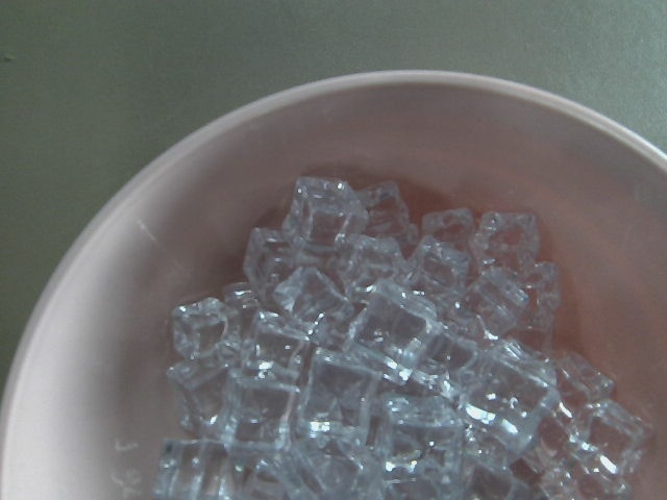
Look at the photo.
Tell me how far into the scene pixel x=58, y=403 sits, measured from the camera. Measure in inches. 5.1
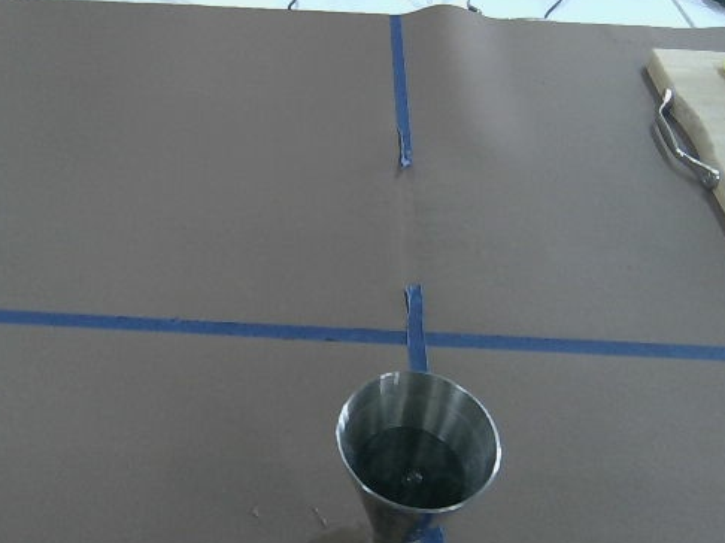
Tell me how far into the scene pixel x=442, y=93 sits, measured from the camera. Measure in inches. 22.6
